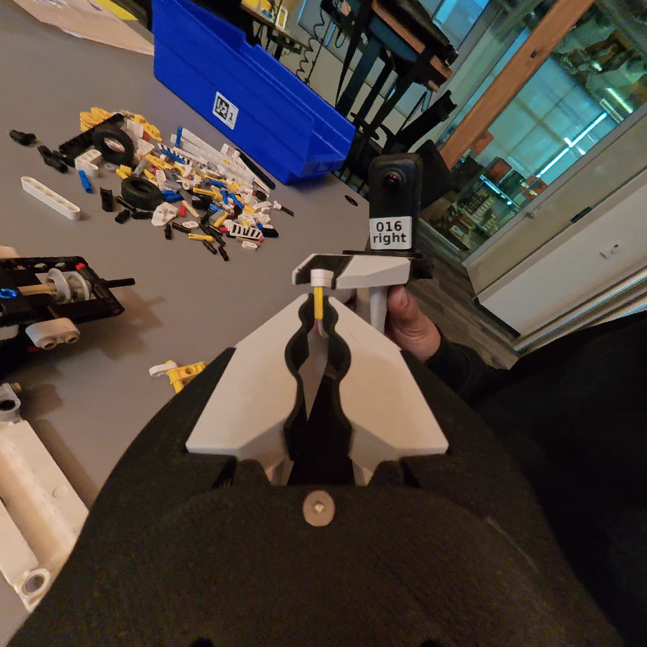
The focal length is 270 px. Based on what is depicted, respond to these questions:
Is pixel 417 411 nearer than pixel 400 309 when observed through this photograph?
Yes

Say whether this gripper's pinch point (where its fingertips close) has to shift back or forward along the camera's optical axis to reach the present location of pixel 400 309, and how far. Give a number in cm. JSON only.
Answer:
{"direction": "forward", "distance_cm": 4.4}

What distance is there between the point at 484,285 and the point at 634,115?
6.458 feet

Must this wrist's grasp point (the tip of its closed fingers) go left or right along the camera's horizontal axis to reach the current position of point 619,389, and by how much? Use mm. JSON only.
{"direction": "right", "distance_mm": 218}

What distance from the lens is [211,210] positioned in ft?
0.95

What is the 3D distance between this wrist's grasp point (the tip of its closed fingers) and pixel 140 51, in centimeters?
62.4

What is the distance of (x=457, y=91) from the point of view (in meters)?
4.41

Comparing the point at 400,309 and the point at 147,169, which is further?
the point at 147,169

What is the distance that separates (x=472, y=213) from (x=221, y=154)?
4.96 m

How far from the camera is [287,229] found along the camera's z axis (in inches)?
14.09

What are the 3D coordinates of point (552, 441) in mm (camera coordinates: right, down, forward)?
(177, 91, 209)

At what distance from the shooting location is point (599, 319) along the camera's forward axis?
2265 millimetres

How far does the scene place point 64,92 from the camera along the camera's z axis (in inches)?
11.26

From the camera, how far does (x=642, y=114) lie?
2.54m

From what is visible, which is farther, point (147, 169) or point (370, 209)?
point (147, 169)

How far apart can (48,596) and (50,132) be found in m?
0.35

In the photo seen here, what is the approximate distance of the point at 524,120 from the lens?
13.247 feet

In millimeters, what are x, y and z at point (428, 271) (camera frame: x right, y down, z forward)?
(74, -37, 192)

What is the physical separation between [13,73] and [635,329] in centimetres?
61.5

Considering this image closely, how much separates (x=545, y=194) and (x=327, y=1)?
121.63 inches

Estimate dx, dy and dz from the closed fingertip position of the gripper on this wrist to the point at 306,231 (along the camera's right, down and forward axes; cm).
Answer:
(-2.4, -11.6, 23.3)

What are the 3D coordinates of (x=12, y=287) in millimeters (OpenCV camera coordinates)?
(-122, -14, 106)

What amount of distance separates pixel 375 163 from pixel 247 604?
0.877 feet

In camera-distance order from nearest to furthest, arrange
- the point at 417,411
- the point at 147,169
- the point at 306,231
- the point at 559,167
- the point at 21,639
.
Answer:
the point at 21,639, the point at 417,411, the point at 147,169, the point at 306,231, the point at 559,167

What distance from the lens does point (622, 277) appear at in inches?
91.76

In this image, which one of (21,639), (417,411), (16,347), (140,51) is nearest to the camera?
(21,639)

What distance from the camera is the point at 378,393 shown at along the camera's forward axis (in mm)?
79
